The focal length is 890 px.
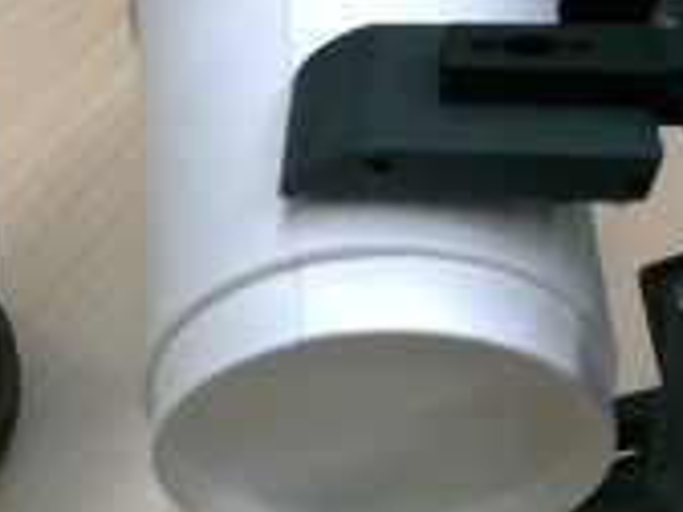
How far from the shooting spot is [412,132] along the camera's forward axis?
8.8 cm

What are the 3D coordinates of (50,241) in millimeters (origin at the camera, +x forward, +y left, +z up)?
(304, 104, 5)

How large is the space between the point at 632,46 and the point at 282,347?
0.045m

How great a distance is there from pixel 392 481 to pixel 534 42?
57 mm

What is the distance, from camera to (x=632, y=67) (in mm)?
88

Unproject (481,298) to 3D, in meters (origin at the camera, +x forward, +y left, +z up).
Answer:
(0.091, -0.014, -0.004)

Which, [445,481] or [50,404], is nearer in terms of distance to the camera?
[445,481]

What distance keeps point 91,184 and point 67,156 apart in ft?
0.063

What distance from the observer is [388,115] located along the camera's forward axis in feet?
0.293

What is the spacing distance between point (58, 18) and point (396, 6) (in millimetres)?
324

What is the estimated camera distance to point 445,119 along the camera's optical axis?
0.292ft

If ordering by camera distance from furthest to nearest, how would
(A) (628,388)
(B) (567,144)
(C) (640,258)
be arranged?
(C) (640,258) > (A) (628,388) > (B) (567,144)

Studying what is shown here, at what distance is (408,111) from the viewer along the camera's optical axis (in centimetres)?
9.0

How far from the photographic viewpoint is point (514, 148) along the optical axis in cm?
8.6

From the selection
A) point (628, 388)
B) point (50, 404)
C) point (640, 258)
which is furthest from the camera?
point (640, 258)

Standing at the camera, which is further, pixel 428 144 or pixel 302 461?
pixel 302 461

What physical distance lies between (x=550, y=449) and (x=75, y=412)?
0.191 m

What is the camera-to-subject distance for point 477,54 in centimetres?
8.9

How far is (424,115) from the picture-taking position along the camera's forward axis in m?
0.089

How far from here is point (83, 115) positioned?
1.159 feet

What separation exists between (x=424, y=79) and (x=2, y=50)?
0.332m

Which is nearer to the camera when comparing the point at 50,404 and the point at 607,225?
the point at 50,404

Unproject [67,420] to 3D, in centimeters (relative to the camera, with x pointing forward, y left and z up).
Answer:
(25.7, 8.3, -5.0)
